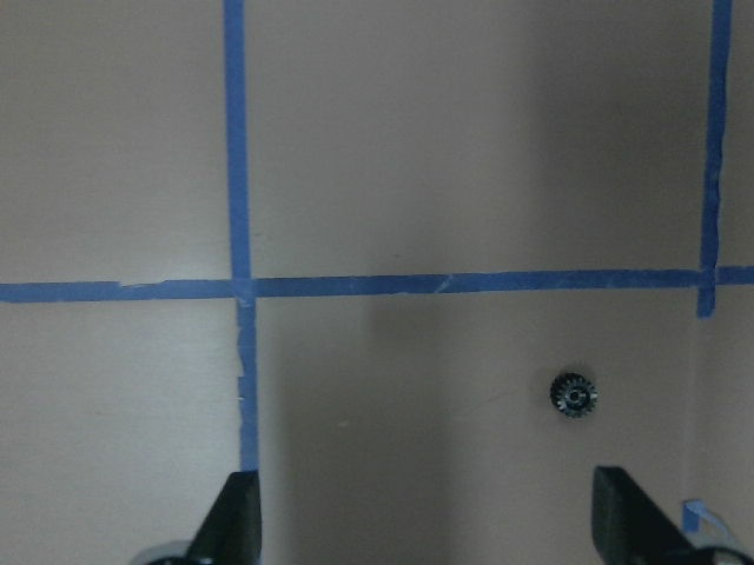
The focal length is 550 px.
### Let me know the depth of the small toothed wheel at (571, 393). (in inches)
11.4 inches

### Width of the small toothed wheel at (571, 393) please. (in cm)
2.3 centimetres

